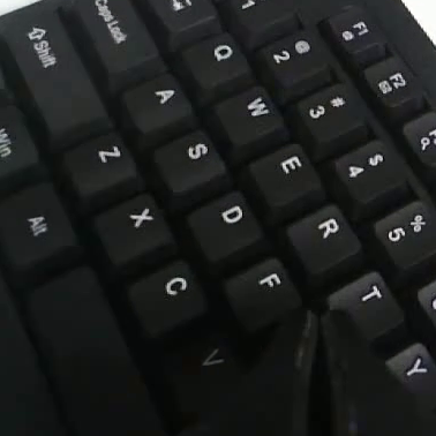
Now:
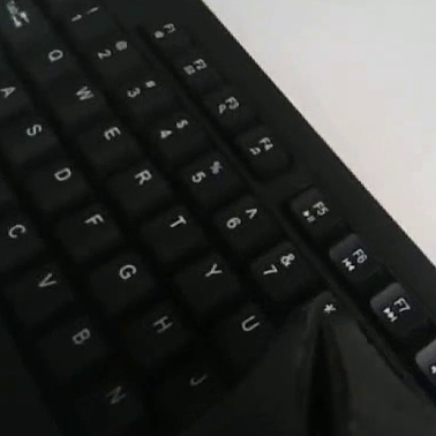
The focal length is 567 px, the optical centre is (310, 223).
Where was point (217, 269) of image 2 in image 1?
[423, 365]
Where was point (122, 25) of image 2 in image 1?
[303, 20]
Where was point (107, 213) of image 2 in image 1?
[286, 273]
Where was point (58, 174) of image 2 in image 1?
[226, 214]
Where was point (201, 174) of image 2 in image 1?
[401, 231]
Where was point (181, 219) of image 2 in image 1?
[377, 291]
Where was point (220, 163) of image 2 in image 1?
[425, 218]
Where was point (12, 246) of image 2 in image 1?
[170, 305]
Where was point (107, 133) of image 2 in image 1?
[286, 164]
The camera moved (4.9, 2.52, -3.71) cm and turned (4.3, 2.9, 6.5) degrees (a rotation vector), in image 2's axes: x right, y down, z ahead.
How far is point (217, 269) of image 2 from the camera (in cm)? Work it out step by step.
Match in image 1: (423, 365)
Lens distortion: small
Without the rotation = (423, 365) rotated by (-4.3, -2.9, -6.5) degrees = (413, 397)
Disparity in x = 413 − 217 = 196 px
Pixels from centre = 413 − 310 = 103 px
Depth = (focal length × move right − pixels from centre × move ahead) ÷ disparity = (567 × 4.9 − 103 × (-3.71)) ÷ 196 = (2778.3 − (-382.13)) ÷ 196 = 3160.43 ÷ 196 = 16.1 cm
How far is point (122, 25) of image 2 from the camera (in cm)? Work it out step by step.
Match in image 1: (303, 20)
Lens distortion: small
Without the rotation = (303, 20) rotated by (-4.3, -2.9, -6.5) degrees = (255, 70)
Disparity in x = 255 − 122 = 133 px
Pixels from centre = 255 − 310 = -55 px
Depth = (focal length × move right − pixels from centre × move ahead) ÷ disparity = (567 × 4.9 − (-55) × (-3.71)) ÷ 133 = (2778.3 − 204.05) ÷ 133 = 2574.25 ÷ 133 = 19.4 cm
